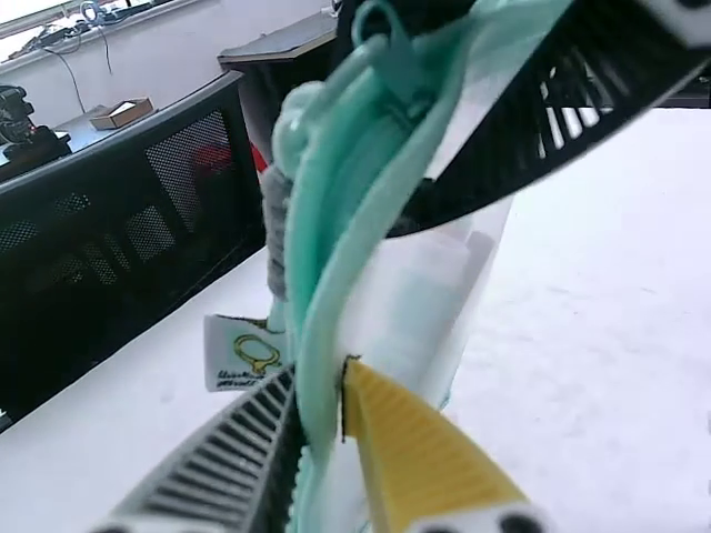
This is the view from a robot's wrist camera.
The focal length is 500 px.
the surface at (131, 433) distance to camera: 17 inches.
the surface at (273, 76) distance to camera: 82 inches.
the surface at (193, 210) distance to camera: 28 inches.
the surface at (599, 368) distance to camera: 13 inches.
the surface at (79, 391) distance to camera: 20 inches.
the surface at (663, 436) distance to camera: 11 inches.
